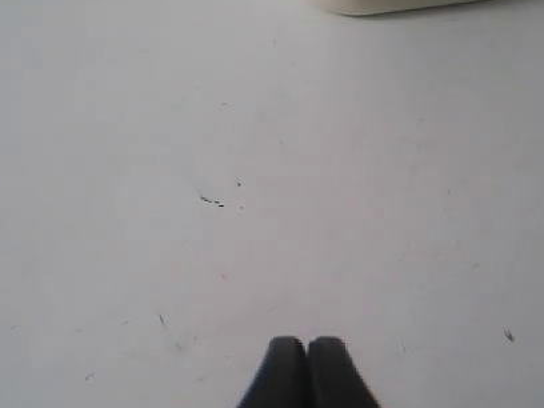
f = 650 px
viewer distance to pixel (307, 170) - 0.325m.
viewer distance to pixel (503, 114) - 0.334m.
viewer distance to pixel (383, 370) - 0.256m.
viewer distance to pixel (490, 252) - 0.286m.
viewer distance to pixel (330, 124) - 0.342m.
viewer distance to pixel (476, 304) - 0.270m.
